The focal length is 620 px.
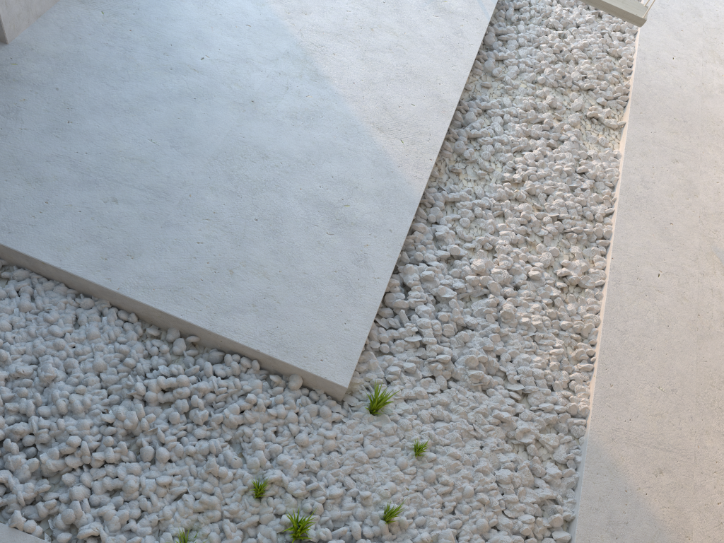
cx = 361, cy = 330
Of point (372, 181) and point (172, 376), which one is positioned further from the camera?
point (372, 181)

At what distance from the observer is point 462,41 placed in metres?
3.02

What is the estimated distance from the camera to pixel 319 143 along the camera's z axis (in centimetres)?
245

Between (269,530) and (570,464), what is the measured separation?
103cm

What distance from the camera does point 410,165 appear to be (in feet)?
8.22

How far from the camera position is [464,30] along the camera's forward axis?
10.1 feet

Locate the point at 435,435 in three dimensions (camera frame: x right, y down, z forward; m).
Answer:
(0.24, 0.34, 2.02)

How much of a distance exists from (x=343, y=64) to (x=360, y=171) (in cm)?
62

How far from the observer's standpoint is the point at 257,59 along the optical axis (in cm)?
261

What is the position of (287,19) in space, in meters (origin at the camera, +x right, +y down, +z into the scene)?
(-0.33, -1.39, 2.79)

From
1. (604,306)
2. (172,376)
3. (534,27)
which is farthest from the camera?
(534,27)

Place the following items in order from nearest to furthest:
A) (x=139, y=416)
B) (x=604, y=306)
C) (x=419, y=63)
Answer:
(x=139, y=416), (x=604, y=306), (x=419, y=63)

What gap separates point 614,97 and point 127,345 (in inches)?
108

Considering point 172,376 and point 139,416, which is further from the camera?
point 172,376

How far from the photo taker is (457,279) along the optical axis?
237cm

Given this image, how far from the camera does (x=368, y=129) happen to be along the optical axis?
255cm

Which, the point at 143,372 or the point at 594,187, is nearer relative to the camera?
the point at 143,372

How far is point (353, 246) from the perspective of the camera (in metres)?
2.23

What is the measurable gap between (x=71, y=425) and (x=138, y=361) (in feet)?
0.90

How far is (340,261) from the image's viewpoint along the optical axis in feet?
7.15

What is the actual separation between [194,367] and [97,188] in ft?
2.36

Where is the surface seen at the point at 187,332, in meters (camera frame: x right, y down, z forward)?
(-0.55, 0.01, 1.98)

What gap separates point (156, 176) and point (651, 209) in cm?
213
